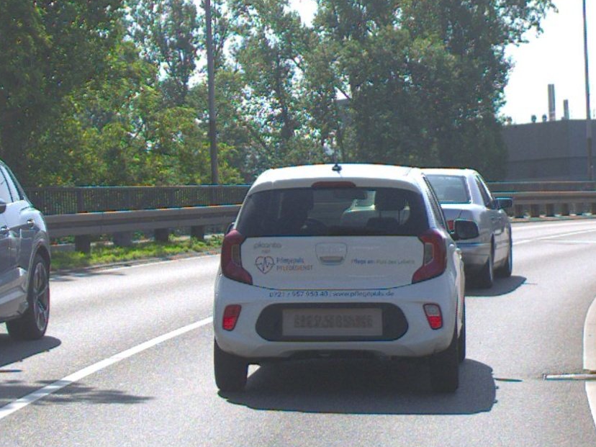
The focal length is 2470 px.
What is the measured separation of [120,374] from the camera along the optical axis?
17.4m

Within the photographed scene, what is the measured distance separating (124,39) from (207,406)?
29804 mm

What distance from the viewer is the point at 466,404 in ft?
50.1

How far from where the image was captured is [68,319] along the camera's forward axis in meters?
21.2

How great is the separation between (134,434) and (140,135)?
40.1 meters

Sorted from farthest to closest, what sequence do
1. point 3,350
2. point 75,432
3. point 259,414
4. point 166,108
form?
point 166,108
point 3,350
point 259,414
point 75,432

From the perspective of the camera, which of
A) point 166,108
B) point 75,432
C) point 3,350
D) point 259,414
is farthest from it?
point 166,108

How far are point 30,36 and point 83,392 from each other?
22938 millimetres

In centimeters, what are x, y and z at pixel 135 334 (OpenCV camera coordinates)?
(-138, 94, 2101)

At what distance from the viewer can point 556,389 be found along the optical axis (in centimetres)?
1630

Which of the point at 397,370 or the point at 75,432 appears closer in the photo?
the point at 75,432

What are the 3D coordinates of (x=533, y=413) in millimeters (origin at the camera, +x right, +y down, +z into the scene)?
(1399, 1126, 14715)

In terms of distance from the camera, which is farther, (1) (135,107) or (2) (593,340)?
(1) (135,107)

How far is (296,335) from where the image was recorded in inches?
588

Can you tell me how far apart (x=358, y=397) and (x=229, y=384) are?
864 millimetres

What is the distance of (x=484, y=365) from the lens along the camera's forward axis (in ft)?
59.4

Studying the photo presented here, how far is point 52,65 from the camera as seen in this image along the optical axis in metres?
43.1

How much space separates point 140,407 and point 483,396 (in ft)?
7.18

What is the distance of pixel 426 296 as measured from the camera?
49.9ft

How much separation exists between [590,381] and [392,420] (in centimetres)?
273

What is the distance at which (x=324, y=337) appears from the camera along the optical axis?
15.0 meters

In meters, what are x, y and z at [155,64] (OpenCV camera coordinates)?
(-2.97, -3.29, 51.22)

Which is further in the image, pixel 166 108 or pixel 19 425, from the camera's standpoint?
pixel 166 108
